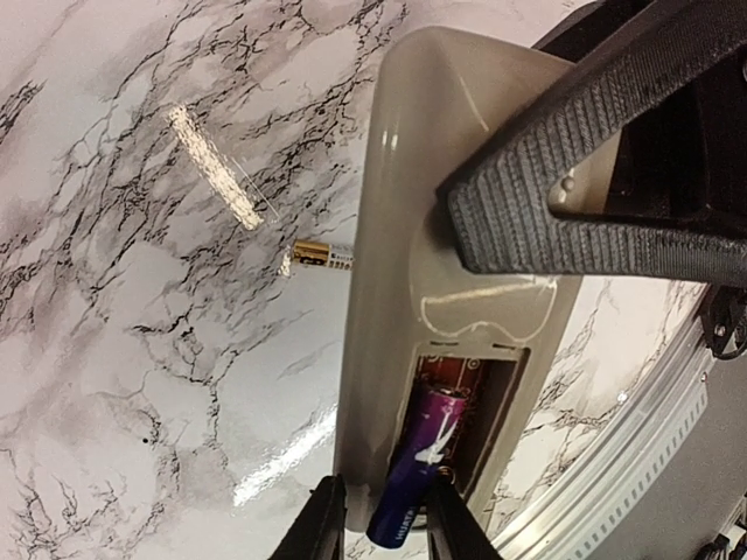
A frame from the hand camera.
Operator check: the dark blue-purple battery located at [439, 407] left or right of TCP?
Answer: Right, judging by the image.
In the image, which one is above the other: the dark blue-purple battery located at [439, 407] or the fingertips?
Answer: The dark blue-purple battery located at [439, 407] appears above the fingertips in the image.
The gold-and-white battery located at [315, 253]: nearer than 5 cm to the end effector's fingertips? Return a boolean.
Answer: False
